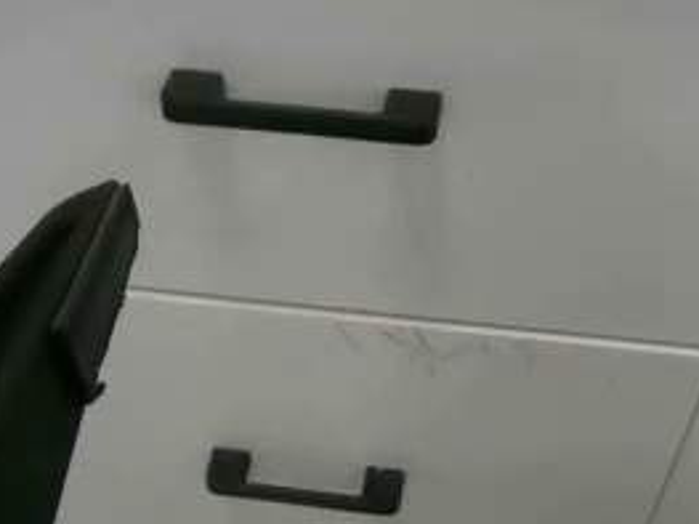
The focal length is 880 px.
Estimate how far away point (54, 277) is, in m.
0.108
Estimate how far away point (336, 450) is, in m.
0.434
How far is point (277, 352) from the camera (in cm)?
39.7
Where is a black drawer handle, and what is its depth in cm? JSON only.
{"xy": [192, 91], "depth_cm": 30.3}
